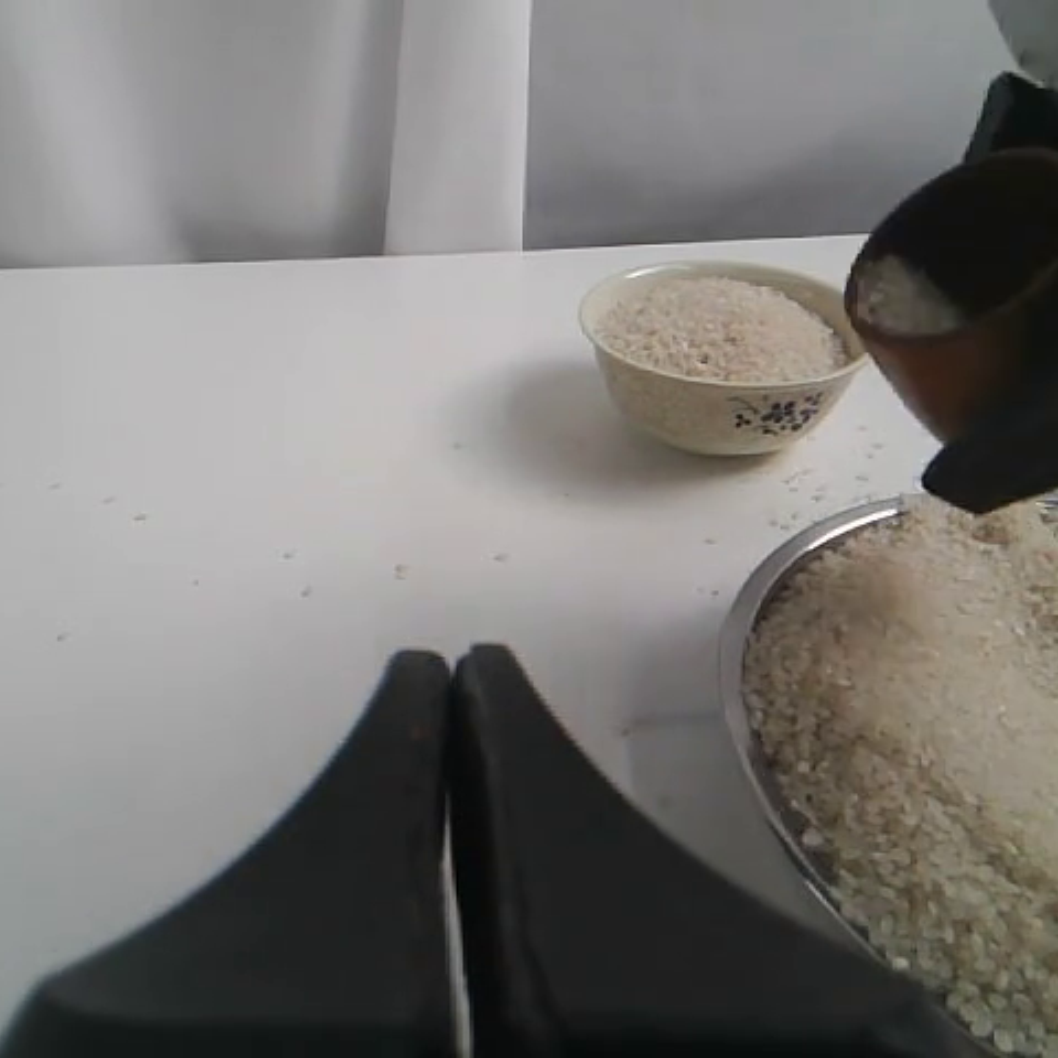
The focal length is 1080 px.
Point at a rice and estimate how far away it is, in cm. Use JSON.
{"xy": [717, 329], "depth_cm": 48.4}
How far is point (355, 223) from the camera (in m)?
0.690
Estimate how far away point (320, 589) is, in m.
0.411
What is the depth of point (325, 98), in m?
0.639
